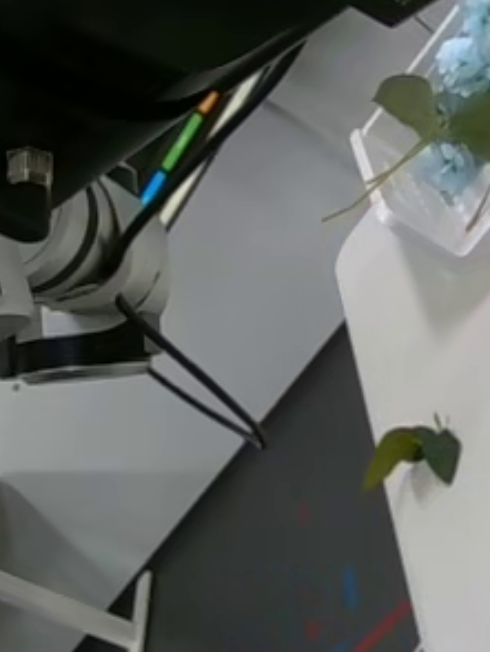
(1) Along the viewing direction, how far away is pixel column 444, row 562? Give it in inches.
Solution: approximately 27.0 in
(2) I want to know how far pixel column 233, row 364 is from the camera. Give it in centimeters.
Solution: approximately 301.7 cm
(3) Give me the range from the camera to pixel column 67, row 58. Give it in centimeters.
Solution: approximately 17.8 cm
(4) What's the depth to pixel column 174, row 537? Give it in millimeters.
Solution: approximately 3399 mm
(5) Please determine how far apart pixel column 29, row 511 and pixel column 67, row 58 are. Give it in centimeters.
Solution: approximately 326.3 cm
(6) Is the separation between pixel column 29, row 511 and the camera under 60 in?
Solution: no
